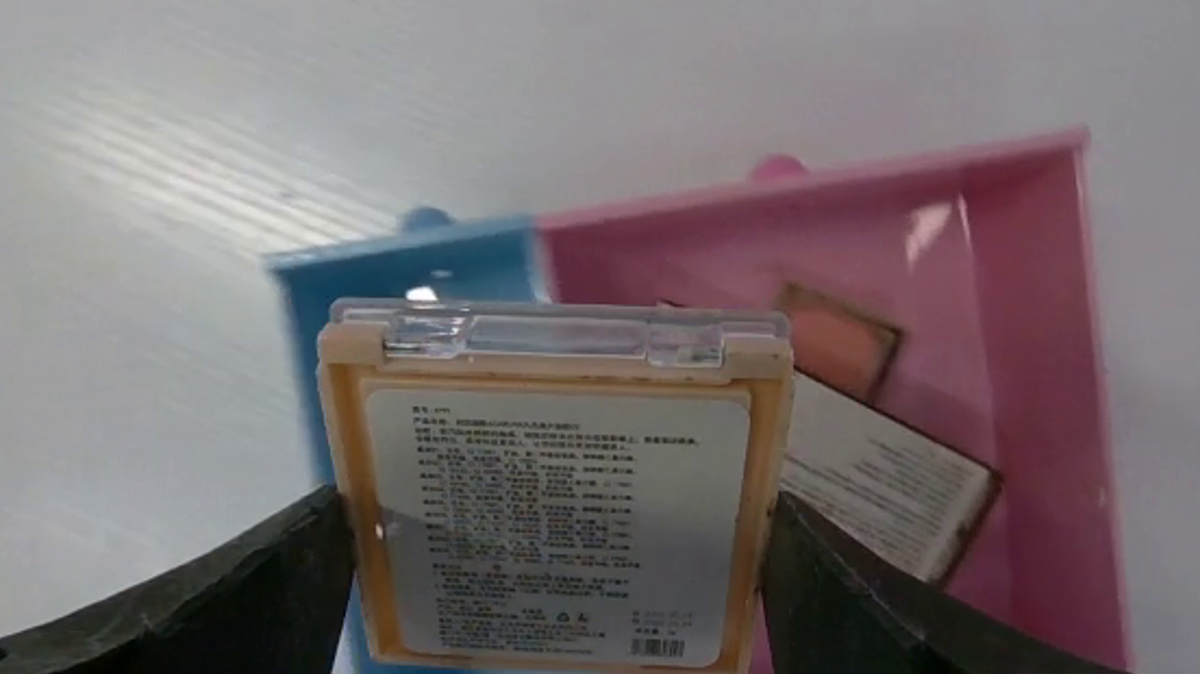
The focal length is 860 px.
Which is the more faraway one, the tray at (1094,433) or the orange palette at (559,498)?
The tray

From this vantage point, how far off is the brown palette at (894,470) in centimetres?
27.6 centimetres

I'm about to grab the orange palette at (559,498). How wide is it in centimetres?
6.9 centimetres

need distance the tray at (1094,433) to the brown palette at (894,470)
Answer in centimetres.
5.9 centimetres

